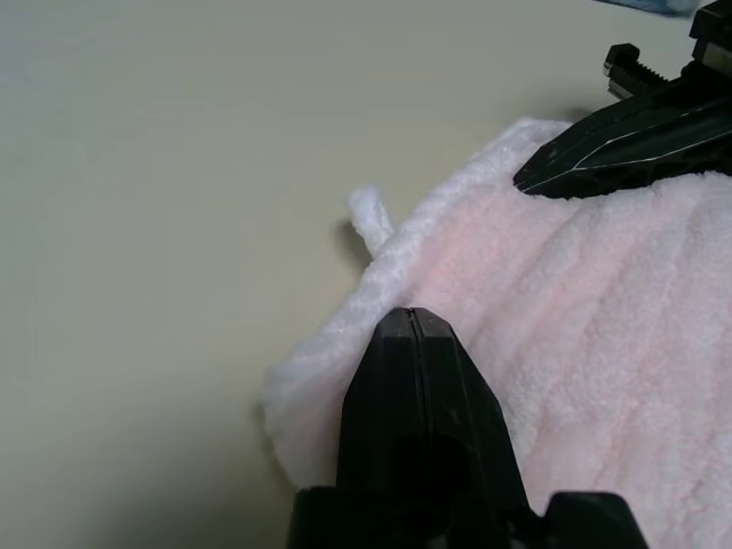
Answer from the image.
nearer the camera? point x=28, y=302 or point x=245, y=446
point x=245, y=446
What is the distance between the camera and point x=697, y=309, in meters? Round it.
0.11
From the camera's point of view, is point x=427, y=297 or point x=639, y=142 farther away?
point x=639, y=142
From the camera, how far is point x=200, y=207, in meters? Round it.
0.17
